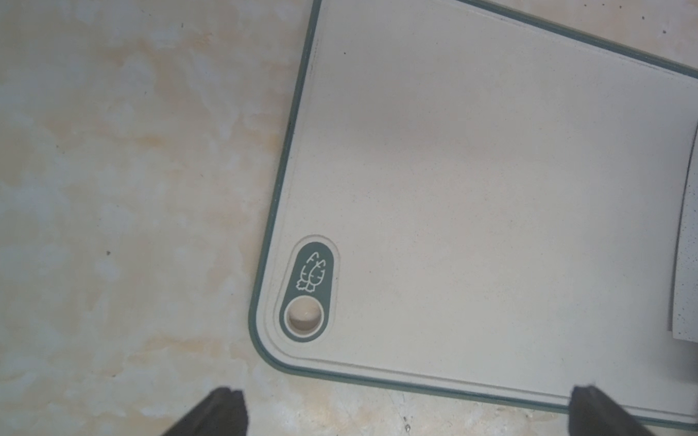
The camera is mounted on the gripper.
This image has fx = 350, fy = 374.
Where in the image can you see the board?
=> column 477, row 194
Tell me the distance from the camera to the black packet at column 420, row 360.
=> I'd need a view that shows the black packet, and this one doesn't.
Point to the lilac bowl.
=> I'd need a view that shows the lilac bowl, and this one doesn't.
